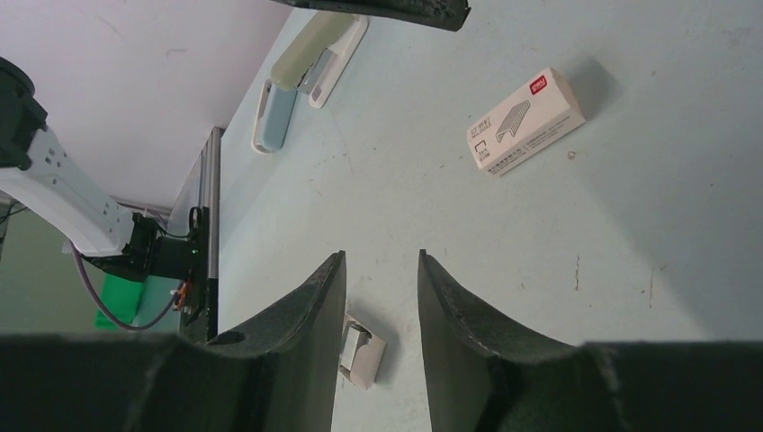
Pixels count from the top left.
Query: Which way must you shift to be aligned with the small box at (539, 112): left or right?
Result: Right.
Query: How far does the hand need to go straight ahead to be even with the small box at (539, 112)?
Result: ~0.073 meters.
